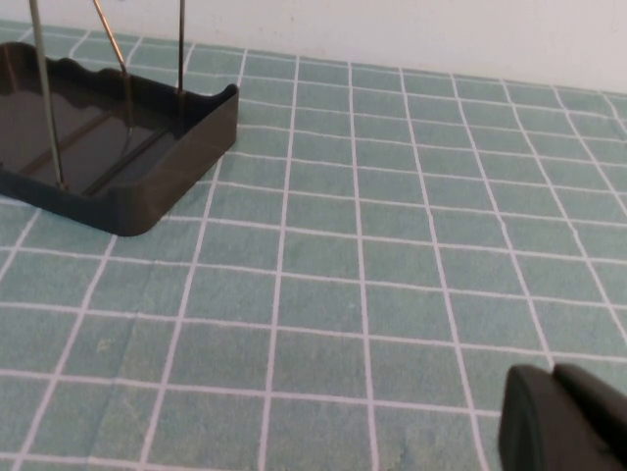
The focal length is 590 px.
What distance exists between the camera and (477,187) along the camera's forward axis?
0.439m

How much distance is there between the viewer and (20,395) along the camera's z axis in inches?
10.47

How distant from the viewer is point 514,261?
0.381 meters

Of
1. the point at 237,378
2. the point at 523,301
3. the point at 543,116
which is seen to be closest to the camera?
the point at 237,378

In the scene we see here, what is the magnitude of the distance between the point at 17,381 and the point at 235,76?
33.4cm

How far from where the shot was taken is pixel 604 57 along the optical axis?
1.878ft

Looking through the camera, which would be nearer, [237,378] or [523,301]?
[237,378]

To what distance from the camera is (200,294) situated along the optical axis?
1.061ft

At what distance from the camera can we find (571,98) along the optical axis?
0.571 metres

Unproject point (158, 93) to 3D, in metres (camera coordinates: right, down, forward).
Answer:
(-0.118, -0.119, 0.461)

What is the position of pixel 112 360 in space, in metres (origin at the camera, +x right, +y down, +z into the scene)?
(-0.095, 0.054, 0.286)

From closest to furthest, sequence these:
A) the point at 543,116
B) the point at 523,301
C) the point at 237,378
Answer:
the point at 237,378, the point at 523,301, the point at 543,116

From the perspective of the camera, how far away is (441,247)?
0.381 metres

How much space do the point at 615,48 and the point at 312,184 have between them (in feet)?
1.169

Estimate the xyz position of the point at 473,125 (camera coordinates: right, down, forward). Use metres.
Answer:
(0.138, -0.105, 0.509)

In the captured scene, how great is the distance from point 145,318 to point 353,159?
0.682 ft

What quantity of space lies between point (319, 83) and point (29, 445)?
38.3 centimetres

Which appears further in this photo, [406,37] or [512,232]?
[406,37]

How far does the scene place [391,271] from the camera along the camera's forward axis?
1.176 ft

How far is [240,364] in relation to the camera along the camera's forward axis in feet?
0.960

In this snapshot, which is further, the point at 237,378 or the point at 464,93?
the point at 464,93

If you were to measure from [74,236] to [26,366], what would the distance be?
0.091 m

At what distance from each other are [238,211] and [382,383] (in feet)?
0.489
